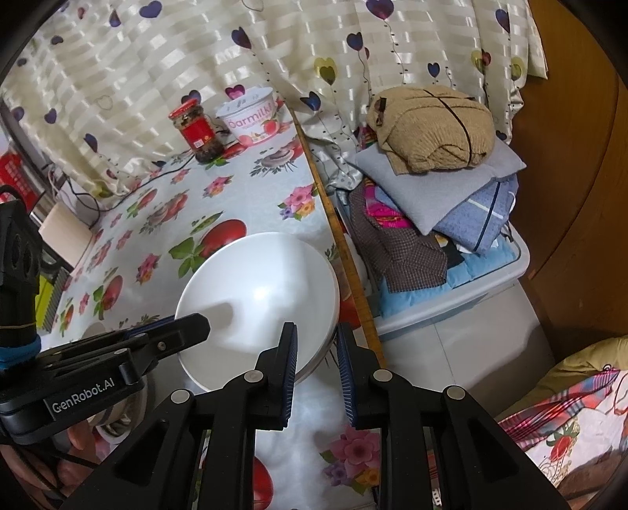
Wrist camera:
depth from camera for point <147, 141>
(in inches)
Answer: 17.5 in.
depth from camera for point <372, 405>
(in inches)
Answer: 2.7 in.
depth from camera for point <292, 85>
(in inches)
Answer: 14.7 in.
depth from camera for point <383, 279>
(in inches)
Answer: 20.4 in.
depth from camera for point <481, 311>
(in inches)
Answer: 29.4 in.
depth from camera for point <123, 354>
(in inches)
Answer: 2.8 in.
